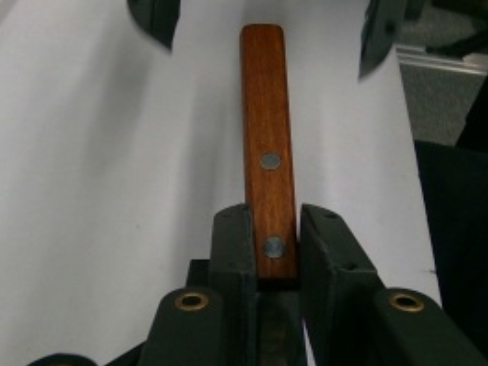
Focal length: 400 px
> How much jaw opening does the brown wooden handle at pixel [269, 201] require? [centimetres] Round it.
1 centimetre
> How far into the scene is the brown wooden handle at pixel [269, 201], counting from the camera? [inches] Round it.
4 inches
